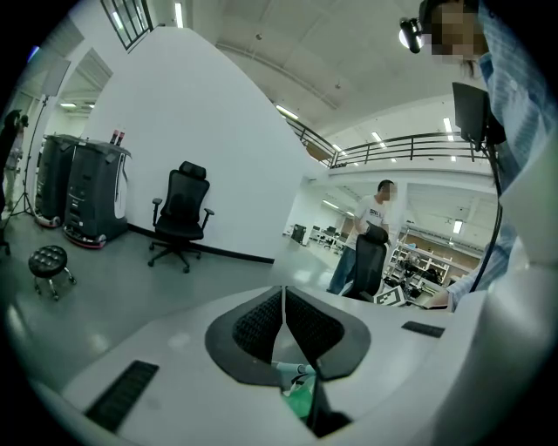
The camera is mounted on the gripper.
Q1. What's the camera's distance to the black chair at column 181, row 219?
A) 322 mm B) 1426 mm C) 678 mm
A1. B)

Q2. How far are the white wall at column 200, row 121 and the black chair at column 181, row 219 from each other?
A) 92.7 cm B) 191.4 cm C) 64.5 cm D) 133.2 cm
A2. D)

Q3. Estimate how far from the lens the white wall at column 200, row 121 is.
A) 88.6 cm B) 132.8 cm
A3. B)

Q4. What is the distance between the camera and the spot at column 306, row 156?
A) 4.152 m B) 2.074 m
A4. B)

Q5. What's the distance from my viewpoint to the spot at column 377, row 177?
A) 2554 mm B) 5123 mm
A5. A)

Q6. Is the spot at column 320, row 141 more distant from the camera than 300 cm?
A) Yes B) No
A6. A)

